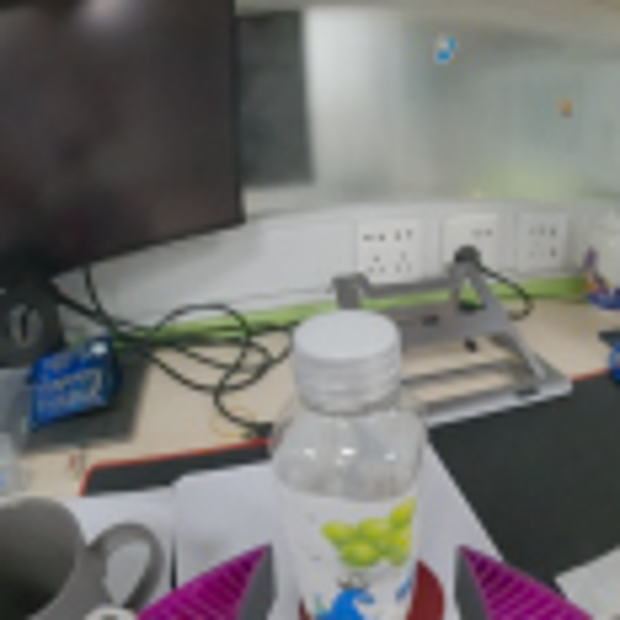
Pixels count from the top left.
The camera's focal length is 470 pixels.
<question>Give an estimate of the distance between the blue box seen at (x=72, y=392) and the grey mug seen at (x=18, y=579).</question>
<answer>263 millimetres</answer>
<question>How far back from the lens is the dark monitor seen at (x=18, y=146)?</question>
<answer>363 millimetres</answer>
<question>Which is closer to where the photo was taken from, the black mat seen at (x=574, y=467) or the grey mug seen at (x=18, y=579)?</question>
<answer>The grey mug</answer>
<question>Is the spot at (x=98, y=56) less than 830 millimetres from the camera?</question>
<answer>Yes</answer>
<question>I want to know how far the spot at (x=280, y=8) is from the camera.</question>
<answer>472 millimetres</answer>
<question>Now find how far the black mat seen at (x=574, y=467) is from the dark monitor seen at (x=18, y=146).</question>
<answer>577 millimetres</answer>
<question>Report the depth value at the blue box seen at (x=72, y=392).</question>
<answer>437 millimetres</answer>
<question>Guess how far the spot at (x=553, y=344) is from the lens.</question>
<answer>510 millimetres</answer>
